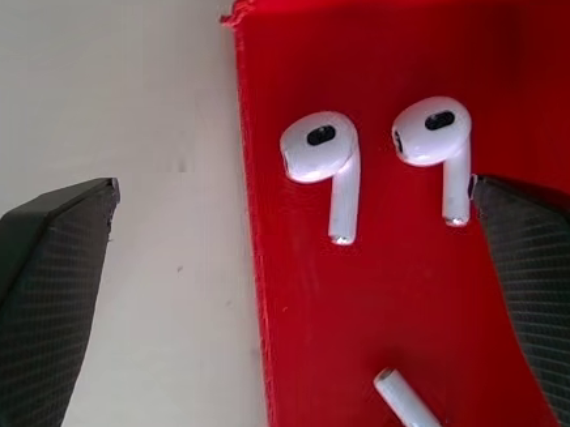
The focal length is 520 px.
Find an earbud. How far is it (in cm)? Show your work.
Pixel: (430, 132)
Opposite edges: (402, 160), (469, 161)
Size in the image = sqrt((469 - 402)^2 + (161 - 160)^2) = 67 px
Physical size ≈ 1.9 cm
Distance = focal length * physical size / size in the image = 520 * 1.9 / 67 = 14.7 cm
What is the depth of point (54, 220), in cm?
7.3
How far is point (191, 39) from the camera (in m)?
0.151
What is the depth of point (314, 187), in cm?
15.5
